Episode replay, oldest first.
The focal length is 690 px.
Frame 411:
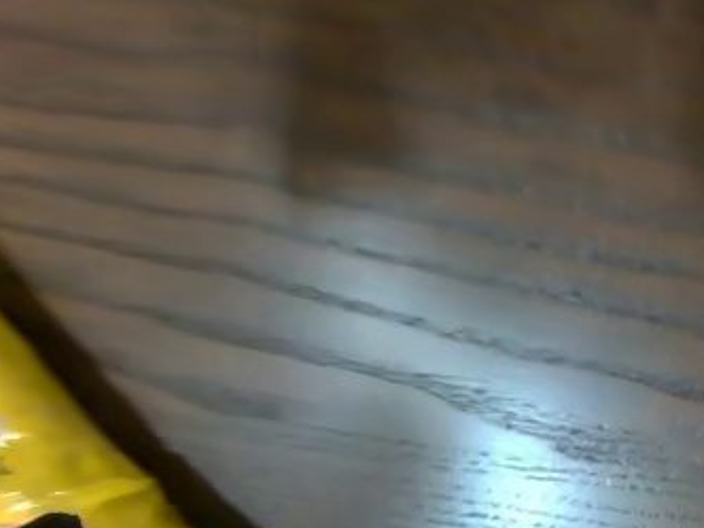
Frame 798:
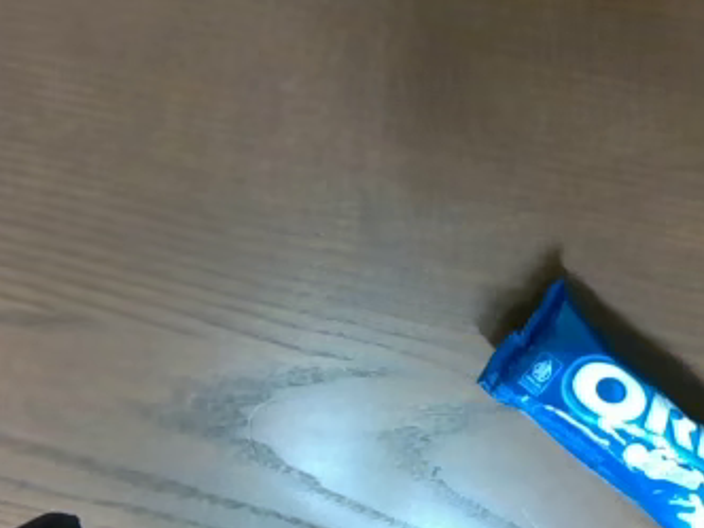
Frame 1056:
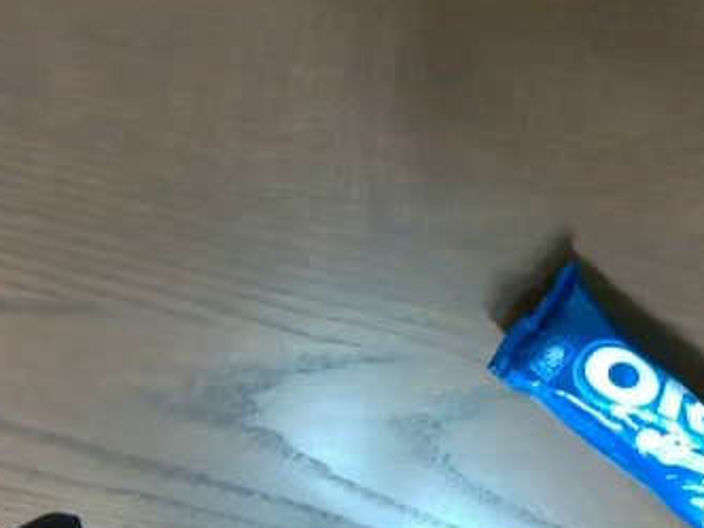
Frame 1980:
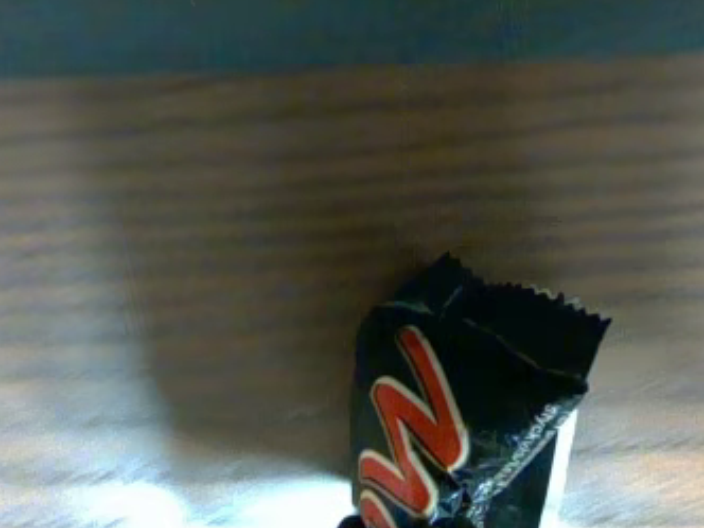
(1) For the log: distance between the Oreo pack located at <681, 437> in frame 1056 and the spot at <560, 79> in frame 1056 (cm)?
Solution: 15.5
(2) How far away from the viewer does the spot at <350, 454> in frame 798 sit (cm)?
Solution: 31.3
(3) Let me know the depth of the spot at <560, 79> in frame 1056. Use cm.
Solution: 29.3
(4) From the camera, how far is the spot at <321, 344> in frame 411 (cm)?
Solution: 15.3
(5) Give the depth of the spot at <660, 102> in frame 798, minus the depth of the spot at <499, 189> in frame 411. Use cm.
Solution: 16.0
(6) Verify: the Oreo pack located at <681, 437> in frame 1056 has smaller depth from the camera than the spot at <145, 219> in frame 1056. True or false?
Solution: True.
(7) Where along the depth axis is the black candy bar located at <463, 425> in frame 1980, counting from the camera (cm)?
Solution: 8.0
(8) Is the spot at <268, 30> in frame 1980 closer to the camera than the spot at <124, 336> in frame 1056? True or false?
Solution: True.
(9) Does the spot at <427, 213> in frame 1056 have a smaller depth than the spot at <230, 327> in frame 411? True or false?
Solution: False.
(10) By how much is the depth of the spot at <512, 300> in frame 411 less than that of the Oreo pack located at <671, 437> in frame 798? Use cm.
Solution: 11.7
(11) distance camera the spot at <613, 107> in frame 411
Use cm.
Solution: 12.2
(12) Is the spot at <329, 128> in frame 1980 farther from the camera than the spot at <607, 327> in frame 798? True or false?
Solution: False.
